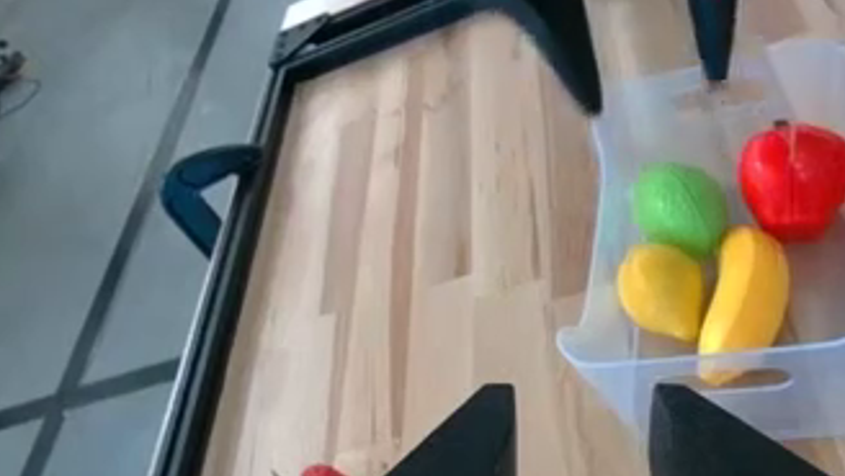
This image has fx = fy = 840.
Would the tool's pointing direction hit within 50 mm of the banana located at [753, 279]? Nope
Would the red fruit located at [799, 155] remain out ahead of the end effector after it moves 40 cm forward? Nope
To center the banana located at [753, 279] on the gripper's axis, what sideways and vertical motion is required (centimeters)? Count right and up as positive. [10.0, -8.0]
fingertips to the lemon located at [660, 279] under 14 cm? Nope
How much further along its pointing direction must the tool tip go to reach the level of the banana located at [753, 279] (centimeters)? 28.2
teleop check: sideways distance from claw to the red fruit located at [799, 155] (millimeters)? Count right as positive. 125
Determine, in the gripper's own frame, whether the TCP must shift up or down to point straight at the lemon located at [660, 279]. down
